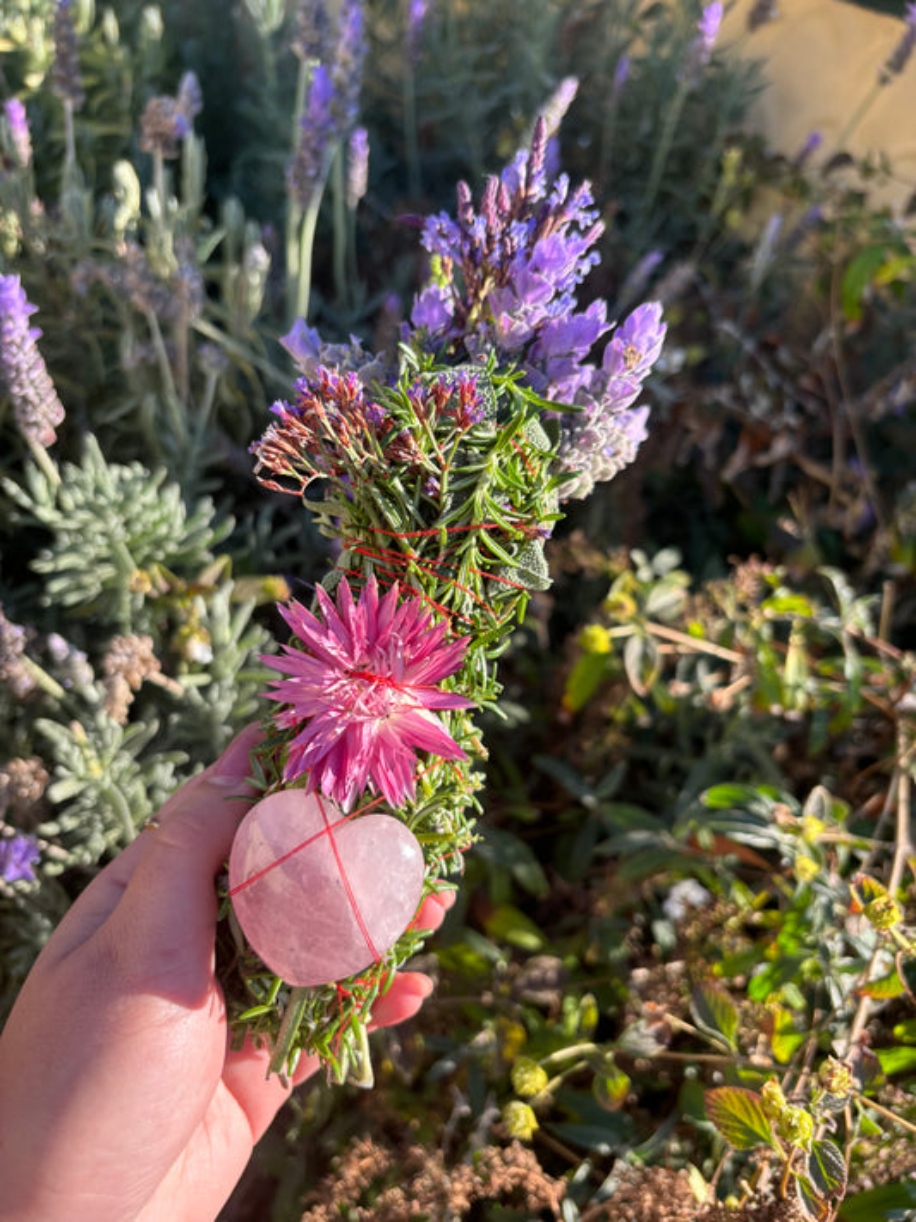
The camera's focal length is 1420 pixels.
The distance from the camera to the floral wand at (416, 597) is 13 inches.
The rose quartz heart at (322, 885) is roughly 2 inches across.
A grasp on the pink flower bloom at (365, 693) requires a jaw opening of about 2 inches.
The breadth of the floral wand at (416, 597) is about 3 inches.
